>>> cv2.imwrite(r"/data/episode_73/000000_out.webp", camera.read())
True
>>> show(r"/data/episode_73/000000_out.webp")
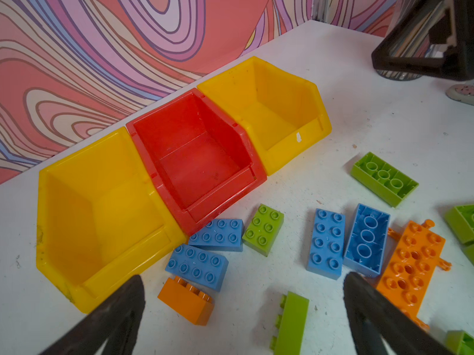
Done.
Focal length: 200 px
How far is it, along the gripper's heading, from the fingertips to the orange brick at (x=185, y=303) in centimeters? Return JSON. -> {"result_cm": 5.5}
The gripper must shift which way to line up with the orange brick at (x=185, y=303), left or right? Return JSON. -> {"result": "left"}
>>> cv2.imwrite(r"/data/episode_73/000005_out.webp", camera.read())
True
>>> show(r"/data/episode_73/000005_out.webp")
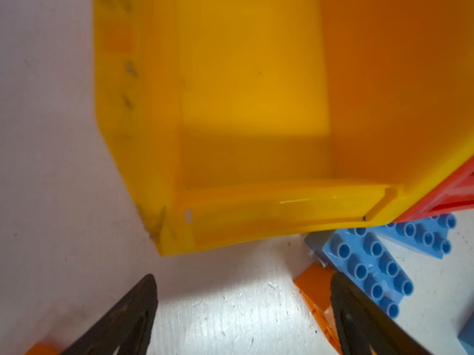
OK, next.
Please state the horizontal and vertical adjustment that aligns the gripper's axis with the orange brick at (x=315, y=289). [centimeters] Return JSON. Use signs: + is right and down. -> {"right_cm": 4.4, "down_cm": 2.1}
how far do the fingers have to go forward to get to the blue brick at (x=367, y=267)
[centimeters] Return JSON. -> {"result_cm": 2.1}
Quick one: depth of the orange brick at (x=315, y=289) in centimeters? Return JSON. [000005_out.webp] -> {"result_cm": 11.6}
